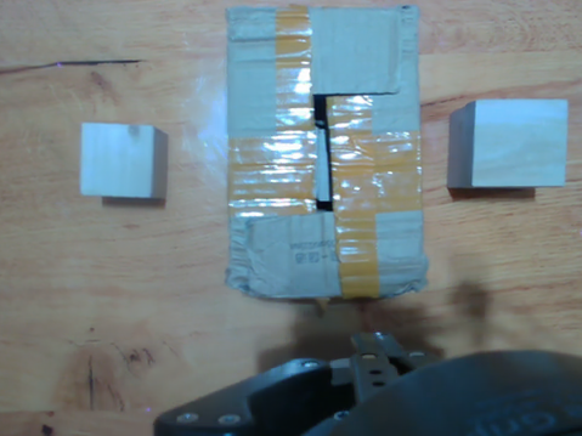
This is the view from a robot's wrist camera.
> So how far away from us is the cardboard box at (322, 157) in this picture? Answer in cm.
31.6
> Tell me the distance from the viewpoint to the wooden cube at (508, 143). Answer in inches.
14.5
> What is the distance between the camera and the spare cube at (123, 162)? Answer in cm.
37.8
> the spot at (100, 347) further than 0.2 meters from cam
Yes
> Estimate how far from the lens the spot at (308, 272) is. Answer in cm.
31.4
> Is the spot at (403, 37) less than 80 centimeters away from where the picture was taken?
Yes
